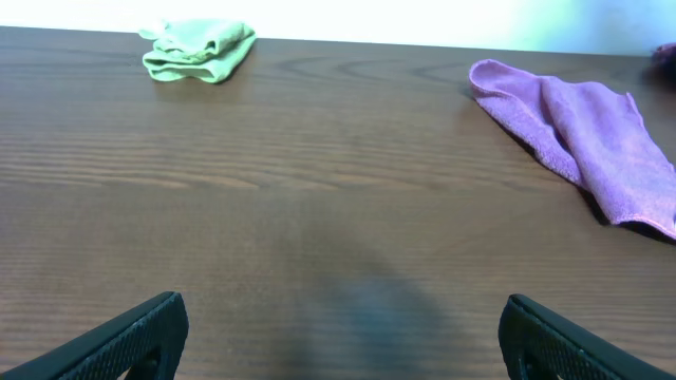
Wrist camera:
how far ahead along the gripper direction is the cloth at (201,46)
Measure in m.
Approx. 0.39 m.
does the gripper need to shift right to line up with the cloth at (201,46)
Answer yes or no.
no
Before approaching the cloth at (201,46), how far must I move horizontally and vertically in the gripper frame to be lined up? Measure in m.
Left: 0.18 m / up: 0.05 m.
